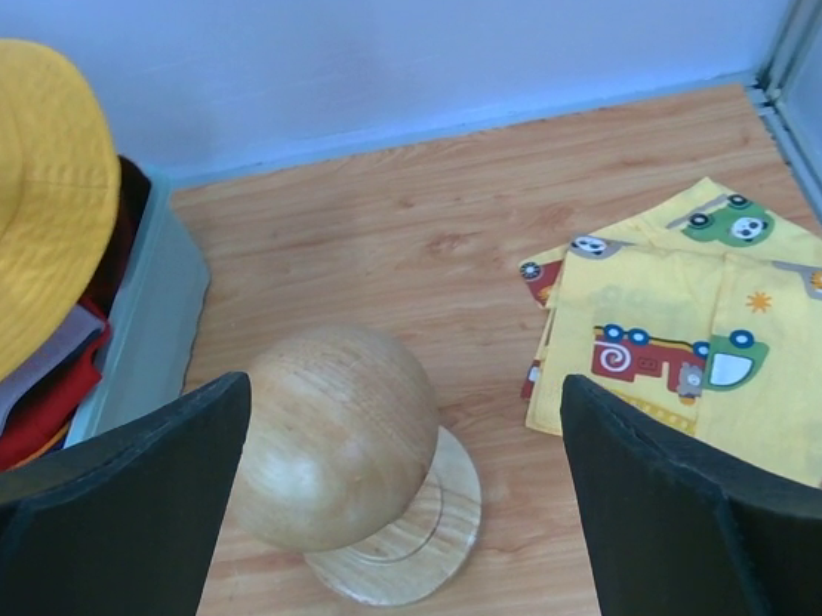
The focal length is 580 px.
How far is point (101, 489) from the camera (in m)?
0.083
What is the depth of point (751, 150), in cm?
60.9
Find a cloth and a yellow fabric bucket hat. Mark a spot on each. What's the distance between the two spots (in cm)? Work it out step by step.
Cloth: pixel (707, 310), depth ≈ 51.1 cm
Yellow fabric bucket hat: pixel (39, 166), depth ≈ 31.1 cm
Difference in the image plane ≈ 46.8 cm
Depth difference = 51.1 - 31.1 = 20.0 cm
Distance = √(difference in the image plane² + depth difference²) = √(46.8² + 20.0²) = 50.9 cm
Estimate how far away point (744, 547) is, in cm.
6.5
